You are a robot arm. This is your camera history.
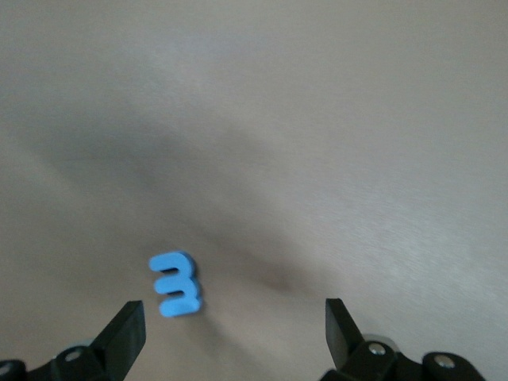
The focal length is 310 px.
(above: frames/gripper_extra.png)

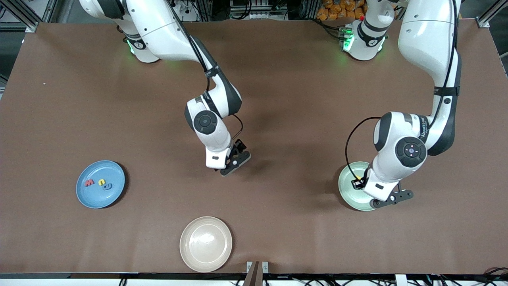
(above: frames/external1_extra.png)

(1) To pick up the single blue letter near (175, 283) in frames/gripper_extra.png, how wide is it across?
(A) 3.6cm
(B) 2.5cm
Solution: B
